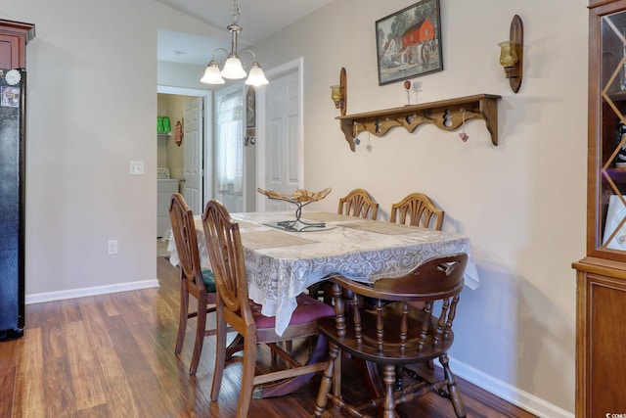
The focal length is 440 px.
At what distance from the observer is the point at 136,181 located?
13.1 feet

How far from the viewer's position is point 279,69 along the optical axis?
167 inches

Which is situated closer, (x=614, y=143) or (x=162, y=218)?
(x=614, y=143)

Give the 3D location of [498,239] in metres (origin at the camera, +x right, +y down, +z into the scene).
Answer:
(0.94, 0.15, 2.25)

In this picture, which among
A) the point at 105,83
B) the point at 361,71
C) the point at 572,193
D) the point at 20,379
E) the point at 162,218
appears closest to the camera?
the point at 572,193

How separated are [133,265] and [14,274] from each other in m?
1.21

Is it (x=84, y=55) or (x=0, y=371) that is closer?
(x=0, y=371)

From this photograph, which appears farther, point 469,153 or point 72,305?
point 72,305

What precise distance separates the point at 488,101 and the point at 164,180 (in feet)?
19.1

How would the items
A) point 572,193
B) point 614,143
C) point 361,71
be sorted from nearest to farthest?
point 614,143 → point 572,193 → point 361,71

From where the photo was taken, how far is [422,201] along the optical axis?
2.63 metres

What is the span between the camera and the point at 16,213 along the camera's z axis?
9.38 feet

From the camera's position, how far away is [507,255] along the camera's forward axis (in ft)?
7.23

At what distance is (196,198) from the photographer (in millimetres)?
6254

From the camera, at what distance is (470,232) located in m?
2.40

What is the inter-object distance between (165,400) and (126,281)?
215 cm

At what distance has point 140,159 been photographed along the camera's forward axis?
4016 mm

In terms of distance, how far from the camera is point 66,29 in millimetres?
3619

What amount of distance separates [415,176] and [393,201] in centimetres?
25

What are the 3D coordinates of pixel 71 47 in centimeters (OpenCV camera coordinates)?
(-198, -132, 365)

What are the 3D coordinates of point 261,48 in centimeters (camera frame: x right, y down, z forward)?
(-53, -165, 457)

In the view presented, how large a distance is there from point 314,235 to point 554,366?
1.24 meters

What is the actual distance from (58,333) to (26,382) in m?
0.72
